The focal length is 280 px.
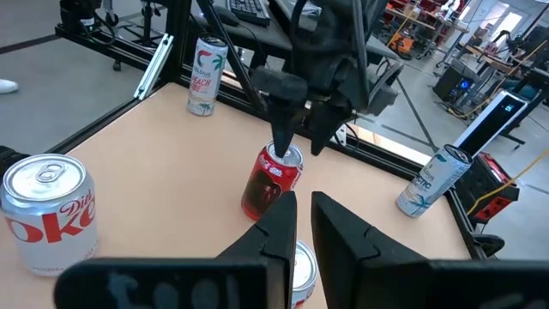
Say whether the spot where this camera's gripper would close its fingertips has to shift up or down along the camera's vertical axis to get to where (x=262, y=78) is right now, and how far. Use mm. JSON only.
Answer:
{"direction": "up", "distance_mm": 99}

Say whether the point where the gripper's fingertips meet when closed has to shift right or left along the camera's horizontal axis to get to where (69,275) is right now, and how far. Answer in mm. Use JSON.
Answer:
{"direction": "left", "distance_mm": 36}

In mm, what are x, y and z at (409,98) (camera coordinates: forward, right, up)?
(4318, 2043, 913)

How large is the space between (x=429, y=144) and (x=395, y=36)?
9.446ft

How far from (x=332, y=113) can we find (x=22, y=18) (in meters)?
3.162

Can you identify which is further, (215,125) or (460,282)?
(215,125)

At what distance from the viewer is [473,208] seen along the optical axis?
1966 millimetres

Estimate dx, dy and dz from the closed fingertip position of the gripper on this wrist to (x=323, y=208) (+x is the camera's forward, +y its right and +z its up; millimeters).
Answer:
(-20, 4, 2)

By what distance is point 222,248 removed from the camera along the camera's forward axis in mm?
376

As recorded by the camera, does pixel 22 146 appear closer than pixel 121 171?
No

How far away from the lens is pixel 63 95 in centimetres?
177.8

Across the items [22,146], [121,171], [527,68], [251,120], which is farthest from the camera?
[527,68]

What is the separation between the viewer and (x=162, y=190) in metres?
0.415

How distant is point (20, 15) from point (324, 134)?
10.553 feet

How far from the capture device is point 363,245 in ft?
0.213

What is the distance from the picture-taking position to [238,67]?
60.4cm

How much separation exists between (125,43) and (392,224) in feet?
2.401

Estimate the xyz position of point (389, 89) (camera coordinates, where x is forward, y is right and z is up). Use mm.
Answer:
(302, 121, 73)

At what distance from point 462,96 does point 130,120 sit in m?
5.290

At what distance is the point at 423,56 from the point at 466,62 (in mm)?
771

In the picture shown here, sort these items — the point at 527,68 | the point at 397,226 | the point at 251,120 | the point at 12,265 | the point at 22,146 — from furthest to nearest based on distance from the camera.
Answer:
the point at 527,68
the point at 22,146
the point at 251,120
the point at 397,226
the point at 12,265

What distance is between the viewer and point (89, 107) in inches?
69.87

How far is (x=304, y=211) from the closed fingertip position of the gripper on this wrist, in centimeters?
38.2

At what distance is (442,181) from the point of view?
0.507 m

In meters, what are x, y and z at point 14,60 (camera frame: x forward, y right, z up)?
(1.883, -1.805, 0.657)

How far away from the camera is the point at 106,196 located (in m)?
0.377

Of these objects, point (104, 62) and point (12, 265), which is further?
point (104, 62)
